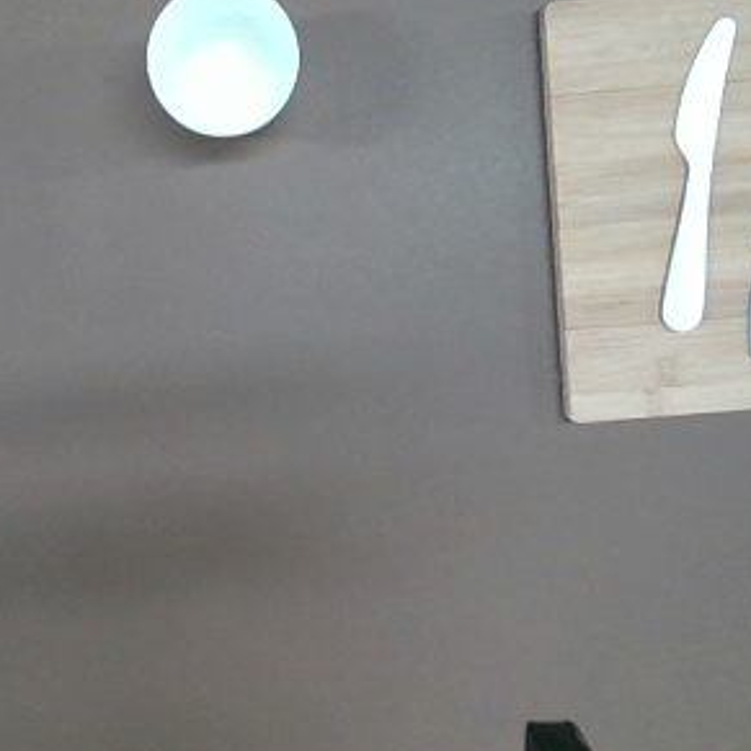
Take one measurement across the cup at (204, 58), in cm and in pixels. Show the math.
True span ≈ 7.6 cm
Opposite edges: (148, 58), (298, 58)
Apparent span = 298 - 148 = 150 px
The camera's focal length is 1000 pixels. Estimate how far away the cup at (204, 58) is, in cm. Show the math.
Distance = focal length · true span / apparent span = 1000 · 7.6 / 150 = 50.7 cm
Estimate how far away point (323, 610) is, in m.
0.611
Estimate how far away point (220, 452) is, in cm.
60.3
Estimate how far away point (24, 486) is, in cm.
61.1
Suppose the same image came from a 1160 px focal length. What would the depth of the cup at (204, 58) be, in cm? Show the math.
Distance = focal length · true span / apparent span = 1160 · 7.6 / 150 = 58.8 cm
